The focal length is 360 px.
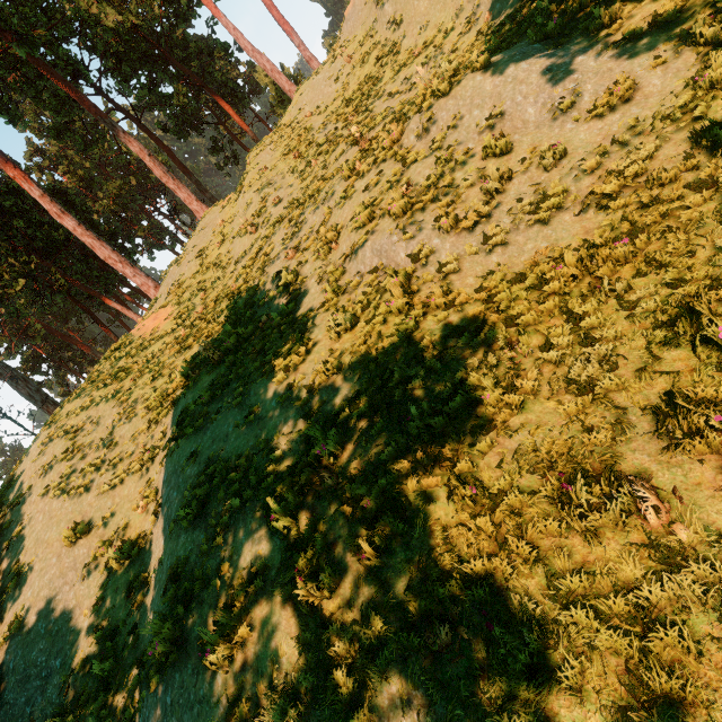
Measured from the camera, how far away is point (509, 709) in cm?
311

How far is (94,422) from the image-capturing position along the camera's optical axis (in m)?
13.2

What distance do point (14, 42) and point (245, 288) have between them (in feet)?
61.4

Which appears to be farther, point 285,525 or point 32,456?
point 32,456

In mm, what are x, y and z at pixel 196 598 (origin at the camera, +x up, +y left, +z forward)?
(-3939, 2723, 5988)

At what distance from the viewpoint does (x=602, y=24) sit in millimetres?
7656

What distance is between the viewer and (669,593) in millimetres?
2922

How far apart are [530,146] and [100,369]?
18236 millimetres

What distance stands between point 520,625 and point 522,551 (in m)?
0.64

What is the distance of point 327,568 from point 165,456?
6.75 meters

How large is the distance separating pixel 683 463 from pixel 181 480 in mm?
8940

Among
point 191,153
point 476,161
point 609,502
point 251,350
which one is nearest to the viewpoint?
point 609,502

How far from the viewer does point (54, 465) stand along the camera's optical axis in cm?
1263

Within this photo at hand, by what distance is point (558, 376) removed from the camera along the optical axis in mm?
4707

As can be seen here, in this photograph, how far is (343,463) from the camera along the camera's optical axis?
5785 millimetres

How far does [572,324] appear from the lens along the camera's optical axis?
197 inches

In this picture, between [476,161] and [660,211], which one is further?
[476,161]

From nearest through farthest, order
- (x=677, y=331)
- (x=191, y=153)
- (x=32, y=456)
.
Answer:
(x=677, y=331) < (x=32, y=456) < (x=191, y=153)

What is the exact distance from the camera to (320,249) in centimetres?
1041

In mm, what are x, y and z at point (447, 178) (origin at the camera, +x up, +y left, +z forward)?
(4152, -1967, 8227)

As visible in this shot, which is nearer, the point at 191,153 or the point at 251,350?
the point at 251,350

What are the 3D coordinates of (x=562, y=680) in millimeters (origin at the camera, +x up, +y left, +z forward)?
(-2708, -1705, 3057)

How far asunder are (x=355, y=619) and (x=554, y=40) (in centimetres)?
1231
